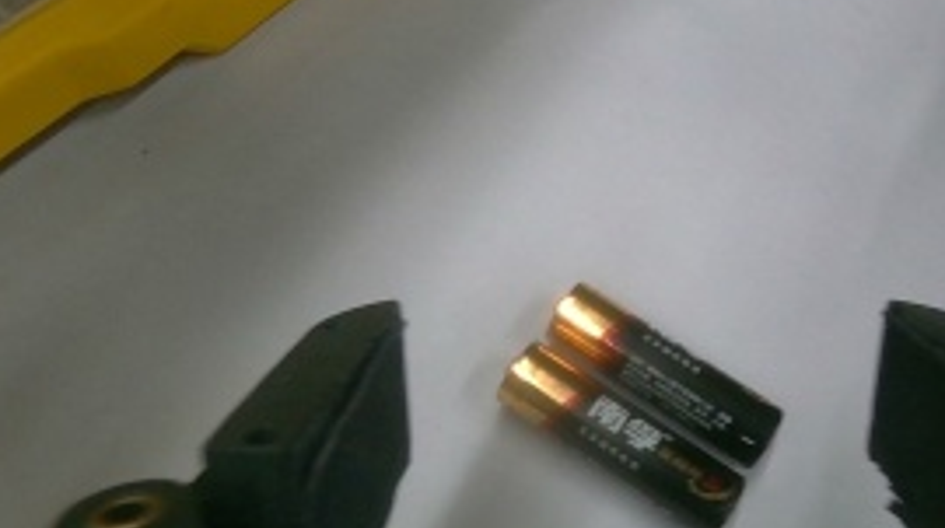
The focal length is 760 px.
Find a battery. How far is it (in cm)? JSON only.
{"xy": [554, 393], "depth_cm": 14.5}
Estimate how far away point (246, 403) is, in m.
0.07
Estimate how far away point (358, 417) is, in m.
0.08
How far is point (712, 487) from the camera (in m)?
0.14
